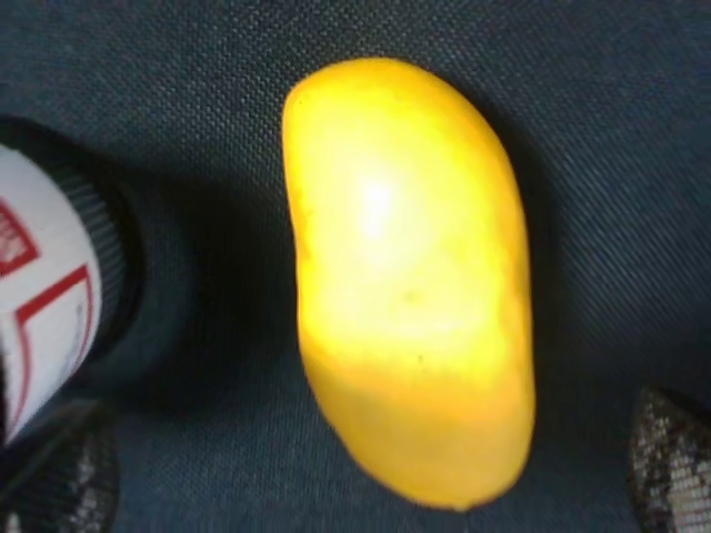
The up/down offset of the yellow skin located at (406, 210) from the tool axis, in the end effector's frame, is 3 centimeters up.
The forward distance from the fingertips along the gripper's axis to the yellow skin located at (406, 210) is 5 centimeters.
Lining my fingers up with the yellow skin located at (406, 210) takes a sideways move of 1 centimeter to the right.
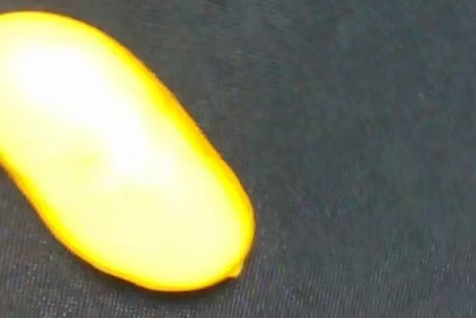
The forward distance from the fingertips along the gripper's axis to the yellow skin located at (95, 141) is 13 centimeters.
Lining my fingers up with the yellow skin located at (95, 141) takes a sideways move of 6 centimeters to the left.
